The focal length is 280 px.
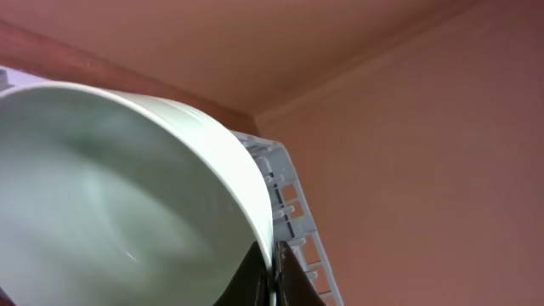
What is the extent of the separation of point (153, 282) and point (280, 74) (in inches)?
18.06

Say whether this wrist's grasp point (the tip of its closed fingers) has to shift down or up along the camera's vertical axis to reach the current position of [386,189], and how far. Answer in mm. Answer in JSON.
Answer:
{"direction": "down", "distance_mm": 43}

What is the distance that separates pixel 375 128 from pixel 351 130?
49 millimetres

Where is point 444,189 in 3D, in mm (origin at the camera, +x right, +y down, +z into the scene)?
(336, 71, 527)

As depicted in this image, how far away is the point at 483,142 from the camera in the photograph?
507mm

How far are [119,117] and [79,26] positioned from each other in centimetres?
24.9

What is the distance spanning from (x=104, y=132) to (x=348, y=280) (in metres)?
0.584

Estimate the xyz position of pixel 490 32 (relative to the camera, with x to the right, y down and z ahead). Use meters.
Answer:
(0.414, -0.224, 0.513)

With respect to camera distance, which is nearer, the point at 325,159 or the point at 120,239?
the point at 120,239

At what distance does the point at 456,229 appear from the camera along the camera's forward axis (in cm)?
51.3

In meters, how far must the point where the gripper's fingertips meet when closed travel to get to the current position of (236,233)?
0.046

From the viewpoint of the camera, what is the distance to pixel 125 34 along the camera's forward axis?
31.1 centimetres

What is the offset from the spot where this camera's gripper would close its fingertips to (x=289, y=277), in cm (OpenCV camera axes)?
(0.5, -0.5, -2.9)

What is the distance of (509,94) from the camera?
19.48 inches

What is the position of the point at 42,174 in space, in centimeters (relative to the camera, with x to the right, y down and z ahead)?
(-9.5, 0.9, 11.5)

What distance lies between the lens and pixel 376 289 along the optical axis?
0.555 meters

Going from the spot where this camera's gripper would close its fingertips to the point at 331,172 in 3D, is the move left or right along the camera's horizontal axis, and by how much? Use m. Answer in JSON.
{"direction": "right", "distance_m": 0.136}

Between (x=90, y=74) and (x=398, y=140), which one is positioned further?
(x=398, y=140)

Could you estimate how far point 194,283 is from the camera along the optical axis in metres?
0.142

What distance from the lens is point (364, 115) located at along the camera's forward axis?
595 mm

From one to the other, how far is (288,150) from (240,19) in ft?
1.144

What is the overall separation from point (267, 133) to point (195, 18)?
376 millimetres

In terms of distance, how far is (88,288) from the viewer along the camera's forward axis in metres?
0.126

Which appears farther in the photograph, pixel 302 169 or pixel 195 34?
pixel 302 169

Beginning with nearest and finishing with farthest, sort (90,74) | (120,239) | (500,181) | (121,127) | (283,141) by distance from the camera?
(121,127) → (120,239) → (90,74) → (500,181) → (283,141)

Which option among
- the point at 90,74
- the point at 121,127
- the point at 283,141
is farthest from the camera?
the point at 283,141

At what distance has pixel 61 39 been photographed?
29.2 centimetres
